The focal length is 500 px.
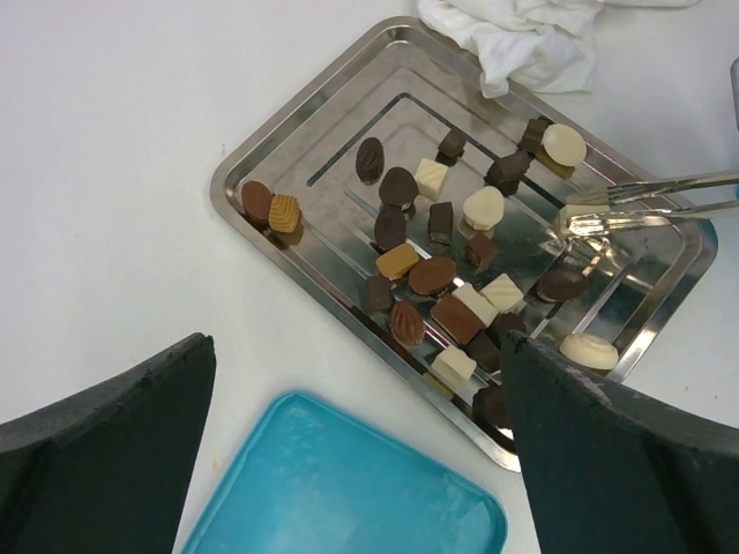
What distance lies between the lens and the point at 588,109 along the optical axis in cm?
43.7

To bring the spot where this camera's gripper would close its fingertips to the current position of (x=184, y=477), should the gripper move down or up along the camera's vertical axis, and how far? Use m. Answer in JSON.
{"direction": "down", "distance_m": 0.030}

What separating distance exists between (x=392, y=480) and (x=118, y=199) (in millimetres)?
321

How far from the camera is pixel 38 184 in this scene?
1.412 feet

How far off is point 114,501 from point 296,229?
1.085ft

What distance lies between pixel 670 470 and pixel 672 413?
0.074 ft

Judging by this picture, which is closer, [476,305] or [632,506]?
[632,506]

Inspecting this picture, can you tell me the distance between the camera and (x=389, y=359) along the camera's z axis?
1.202 feet

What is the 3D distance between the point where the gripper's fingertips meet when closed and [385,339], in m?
0.23

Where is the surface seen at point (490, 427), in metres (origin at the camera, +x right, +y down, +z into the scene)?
(0.084, 0.106, 0.350)

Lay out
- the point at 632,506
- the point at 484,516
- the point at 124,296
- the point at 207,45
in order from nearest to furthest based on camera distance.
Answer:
the point at 632,506, the point at 484,516, the point at 124,296, the point at 207,45

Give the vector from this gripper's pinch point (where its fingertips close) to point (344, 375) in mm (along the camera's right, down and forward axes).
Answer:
(-15, 55, 223)

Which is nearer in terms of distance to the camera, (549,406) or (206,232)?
(549,406)

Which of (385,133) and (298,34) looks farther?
(298,34)

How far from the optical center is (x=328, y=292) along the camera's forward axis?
390 mm

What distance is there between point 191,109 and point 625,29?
40.7 centimetres

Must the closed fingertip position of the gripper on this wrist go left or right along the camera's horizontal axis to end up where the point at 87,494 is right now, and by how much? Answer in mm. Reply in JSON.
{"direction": "left", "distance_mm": 41}

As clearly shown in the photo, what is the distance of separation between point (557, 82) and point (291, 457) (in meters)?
0.38

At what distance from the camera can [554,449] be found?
0.11 m

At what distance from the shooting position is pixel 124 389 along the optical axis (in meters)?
0.10

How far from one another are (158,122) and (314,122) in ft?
0.47

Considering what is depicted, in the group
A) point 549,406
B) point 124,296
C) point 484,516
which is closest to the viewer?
point 549,406

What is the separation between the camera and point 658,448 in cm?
7.0

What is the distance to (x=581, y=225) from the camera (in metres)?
0.40

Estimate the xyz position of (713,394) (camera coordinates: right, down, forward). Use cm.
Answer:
(24.9, 8.5, 36.2)

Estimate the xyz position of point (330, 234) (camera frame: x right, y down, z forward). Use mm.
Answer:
(-32, -34, 406)

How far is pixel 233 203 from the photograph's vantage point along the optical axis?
412mm
